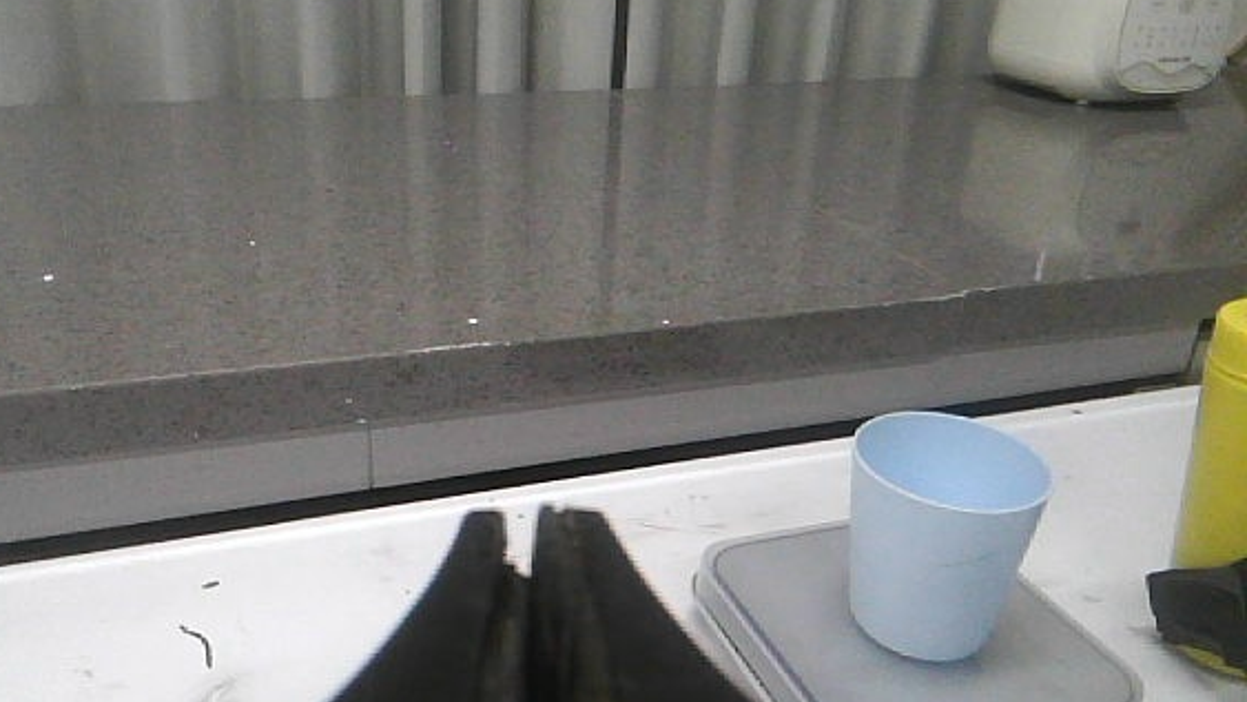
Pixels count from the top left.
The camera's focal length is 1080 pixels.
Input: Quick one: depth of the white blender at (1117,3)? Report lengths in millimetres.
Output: 1124 mm
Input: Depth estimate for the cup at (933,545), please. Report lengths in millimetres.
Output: 418 mm
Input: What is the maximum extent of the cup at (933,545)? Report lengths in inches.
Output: 4 in
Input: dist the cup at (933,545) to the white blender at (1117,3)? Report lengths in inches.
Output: 37 in
